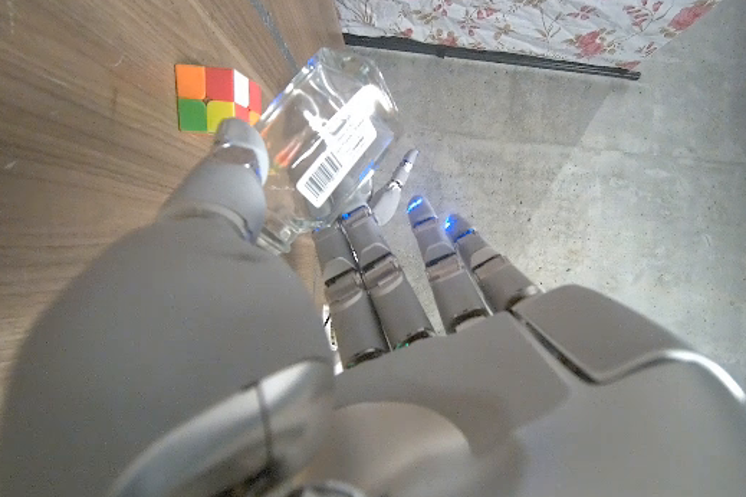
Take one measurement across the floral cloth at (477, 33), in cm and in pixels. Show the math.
True size ≈ 81.2 cm
Opposite edges: (351, 33), (677, 33)
Size in the image = 677 - 351 = 326 px
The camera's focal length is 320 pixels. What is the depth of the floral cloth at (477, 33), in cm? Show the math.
Depth = focal length · true size / size in the image = 320 · 81.2 / 326 = 79.7 cm
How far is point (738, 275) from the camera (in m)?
1.025
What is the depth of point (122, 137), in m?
0.223
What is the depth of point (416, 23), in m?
0.813
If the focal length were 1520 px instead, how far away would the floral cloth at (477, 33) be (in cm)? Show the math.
Depth = focal length · true size / size in the image = 1520 · 81.2 / 326 = 378.6 cm
